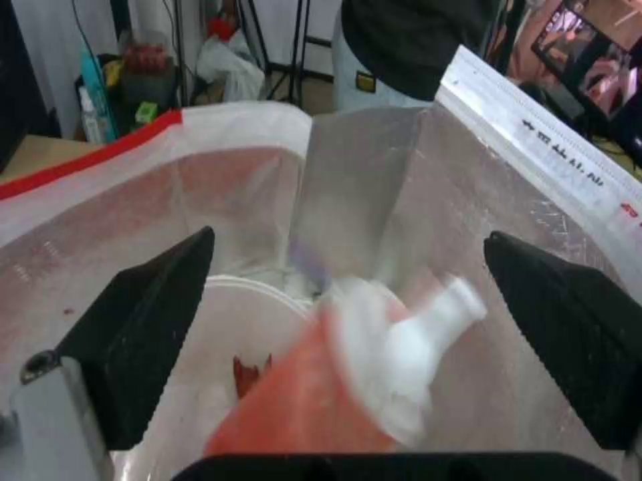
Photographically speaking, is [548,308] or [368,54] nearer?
[548,308]

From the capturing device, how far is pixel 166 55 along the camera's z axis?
1.073 m

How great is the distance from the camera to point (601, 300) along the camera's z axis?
7.8 centimetres

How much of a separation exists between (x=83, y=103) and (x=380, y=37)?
737mm

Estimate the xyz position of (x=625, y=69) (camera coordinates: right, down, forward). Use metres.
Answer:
(0.828, -0.353, 0.884)

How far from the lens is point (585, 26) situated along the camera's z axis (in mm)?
1020

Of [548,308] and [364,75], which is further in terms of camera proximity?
[364,75]

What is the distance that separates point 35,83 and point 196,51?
3.903ft

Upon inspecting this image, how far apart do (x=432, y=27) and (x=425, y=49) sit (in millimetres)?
33

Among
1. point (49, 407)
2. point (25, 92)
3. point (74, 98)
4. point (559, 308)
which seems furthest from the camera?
point (74, 98)

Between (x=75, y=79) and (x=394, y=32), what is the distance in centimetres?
80.0

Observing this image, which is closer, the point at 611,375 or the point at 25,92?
the point at 611,375

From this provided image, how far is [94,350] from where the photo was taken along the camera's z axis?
65 millimetres

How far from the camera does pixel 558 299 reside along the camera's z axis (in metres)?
0.084

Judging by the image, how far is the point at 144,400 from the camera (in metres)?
0.076

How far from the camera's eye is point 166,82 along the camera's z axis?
1.049 m

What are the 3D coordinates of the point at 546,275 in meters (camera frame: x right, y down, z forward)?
(0.062, 0.007, 0.089)

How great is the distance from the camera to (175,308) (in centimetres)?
8.9

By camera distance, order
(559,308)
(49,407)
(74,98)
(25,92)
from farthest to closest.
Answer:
(74,98), (25,92), (559,308), (49,407)

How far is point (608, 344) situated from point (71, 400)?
10.9cm

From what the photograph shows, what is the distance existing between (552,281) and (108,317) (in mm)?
111

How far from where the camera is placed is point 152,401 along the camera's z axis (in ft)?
0.265

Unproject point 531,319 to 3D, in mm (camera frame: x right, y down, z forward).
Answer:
(62, 17, 95)
